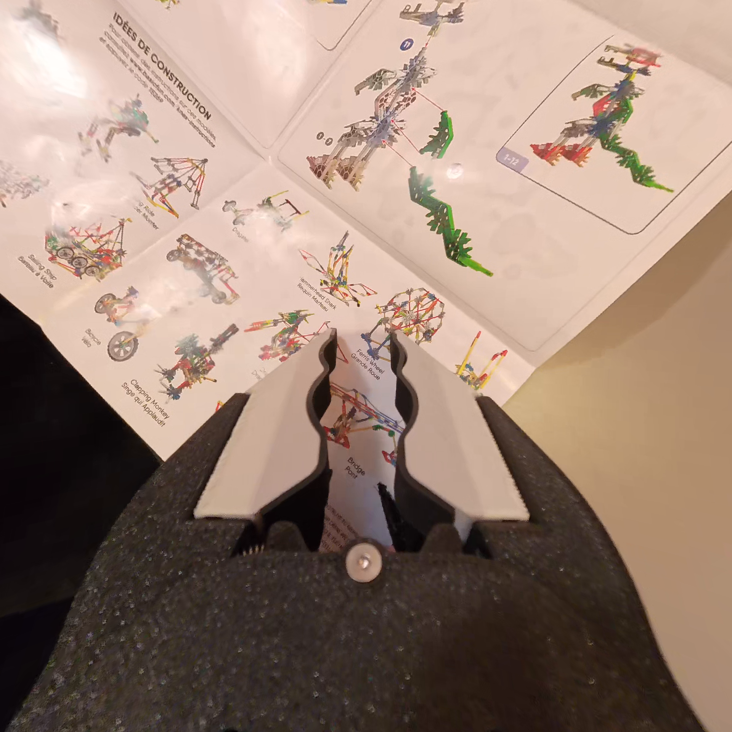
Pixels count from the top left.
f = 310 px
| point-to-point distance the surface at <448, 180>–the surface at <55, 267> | 21.7 cm. |
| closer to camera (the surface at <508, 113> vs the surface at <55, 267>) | The surface at <508, 113>. |
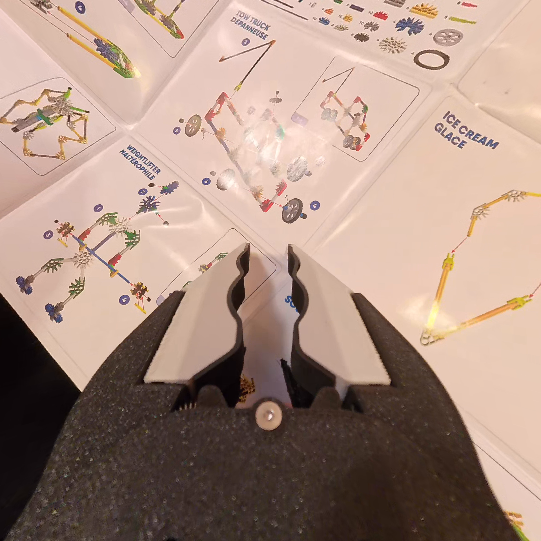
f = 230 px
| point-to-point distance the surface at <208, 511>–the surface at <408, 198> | 16.6 cm. |
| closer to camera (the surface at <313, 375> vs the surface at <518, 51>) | The surface at <313, 375>. |
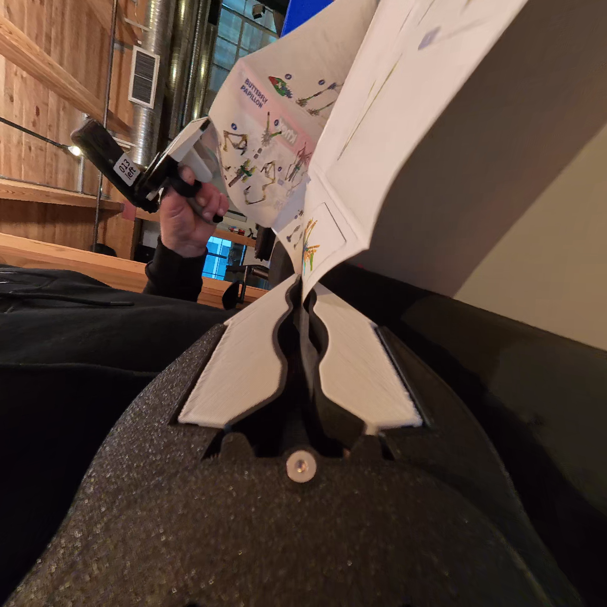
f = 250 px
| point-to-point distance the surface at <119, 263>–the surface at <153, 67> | 468.3 cm. |
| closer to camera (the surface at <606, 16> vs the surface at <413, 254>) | The surface at <606, 16>. |
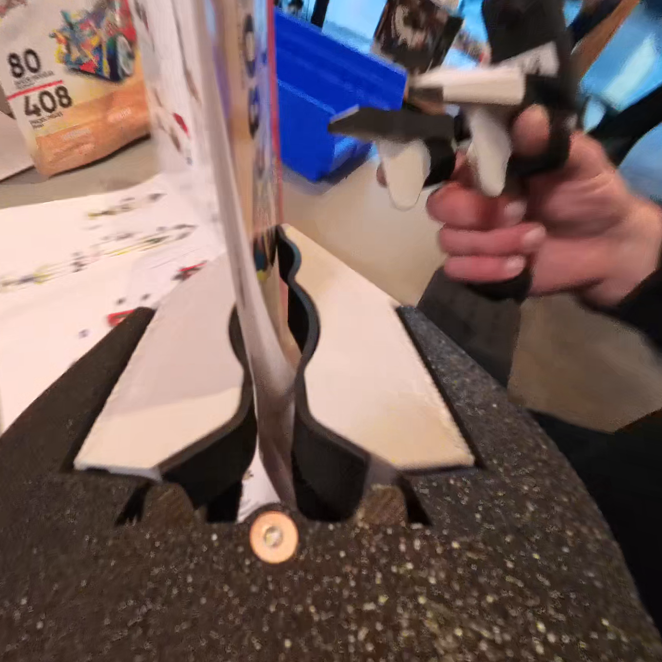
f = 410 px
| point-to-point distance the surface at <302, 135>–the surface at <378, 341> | 45.3 cm. |
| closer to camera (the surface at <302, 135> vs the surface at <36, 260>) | The surface at <36, 260>. |
